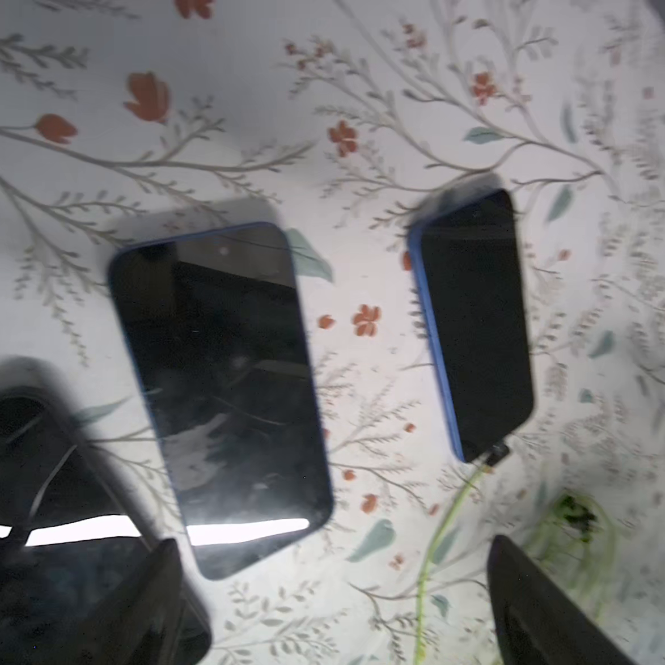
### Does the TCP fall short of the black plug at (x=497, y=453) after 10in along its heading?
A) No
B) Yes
A

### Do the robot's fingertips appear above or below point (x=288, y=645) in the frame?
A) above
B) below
A

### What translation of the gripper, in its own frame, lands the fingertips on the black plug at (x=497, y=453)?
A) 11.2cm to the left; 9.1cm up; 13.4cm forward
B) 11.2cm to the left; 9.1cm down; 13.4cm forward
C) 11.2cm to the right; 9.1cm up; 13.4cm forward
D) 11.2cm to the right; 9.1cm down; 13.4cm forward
D

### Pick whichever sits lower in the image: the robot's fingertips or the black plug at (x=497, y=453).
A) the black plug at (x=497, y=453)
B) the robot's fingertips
B

